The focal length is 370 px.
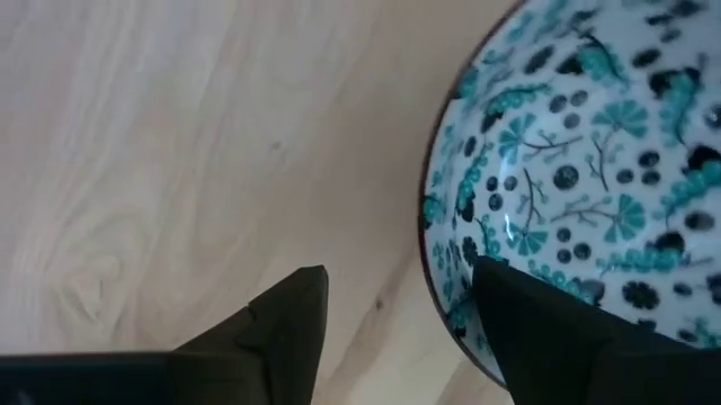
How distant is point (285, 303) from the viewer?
0.076 meters

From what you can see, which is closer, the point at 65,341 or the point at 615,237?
the point at 615,237

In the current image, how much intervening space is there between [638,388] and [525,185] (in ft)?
0.299

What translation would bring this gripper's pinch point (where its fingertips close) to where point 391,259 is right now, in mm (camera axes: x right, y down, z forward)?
(2, 3, 45)

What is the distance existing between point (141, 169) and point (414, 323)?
0.426ft

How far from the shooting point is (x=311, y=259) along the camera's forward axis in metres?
0.154

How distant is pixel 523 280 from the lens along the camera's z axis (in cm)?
8.6

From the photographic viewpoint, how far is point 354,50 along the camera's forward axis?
13.6 centimetres

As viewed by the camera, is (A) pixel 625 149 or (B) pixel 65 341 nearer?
(A) pixel 625 149

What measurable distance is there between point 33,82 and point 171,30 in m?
0.058

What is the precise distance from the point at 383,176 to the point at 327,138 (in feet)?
0.088

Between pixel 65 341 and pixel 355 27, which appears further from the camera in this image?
pixel 65 341

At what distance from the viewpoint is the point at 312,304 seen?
87 millimetres

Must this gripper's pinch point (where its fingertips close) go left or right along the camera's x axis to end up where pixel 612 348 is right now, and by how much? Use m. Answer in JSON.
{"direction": "right", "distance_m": 0.029}

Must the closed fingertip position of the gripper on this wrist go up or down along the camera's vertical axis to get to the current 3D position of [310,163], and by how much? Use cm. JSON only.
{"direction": "up", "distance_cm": 3.6}

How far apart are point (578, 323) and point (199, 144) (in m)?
0.135

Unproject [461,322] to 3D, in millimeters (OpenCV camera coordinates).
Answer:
(26, 31, 98)

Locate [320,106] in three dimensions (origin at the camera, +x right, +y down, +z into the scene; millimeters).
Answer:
(-17, -39, 140)

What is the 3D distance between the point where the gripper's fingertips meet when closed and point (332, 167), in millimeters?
55

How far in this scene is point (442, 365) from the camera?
166 millimetres

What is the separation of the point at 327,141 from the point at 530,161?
0.076 metres

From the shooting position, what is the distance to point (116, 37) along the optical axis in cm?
13.3

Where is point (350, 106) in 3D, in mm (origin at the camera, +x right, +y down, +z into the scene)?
(-5, -39, 141)

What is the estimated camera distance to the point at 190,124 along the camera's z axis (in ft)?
0.458

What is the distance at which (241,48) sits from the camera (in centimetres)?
13.3
